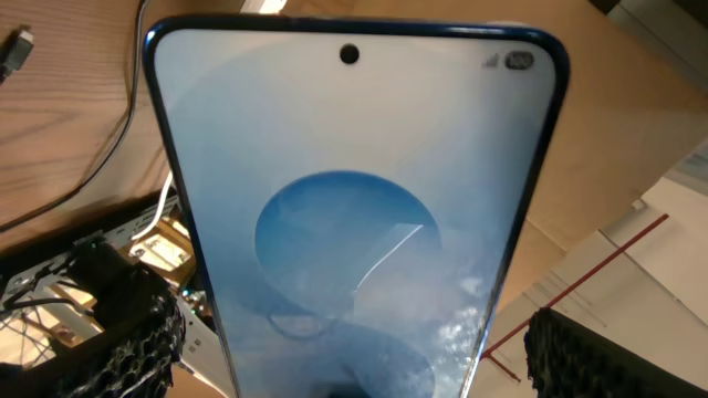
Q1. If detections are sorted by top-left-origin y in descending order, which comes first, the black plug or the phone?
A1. the phone

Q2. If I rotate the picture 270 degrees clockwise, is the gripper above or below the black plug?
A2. above

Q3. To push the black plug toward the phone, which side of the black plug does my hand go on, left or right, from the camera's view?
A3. left

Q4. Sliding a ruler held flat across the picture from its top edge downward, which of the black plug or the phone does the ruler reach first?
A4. the black plug

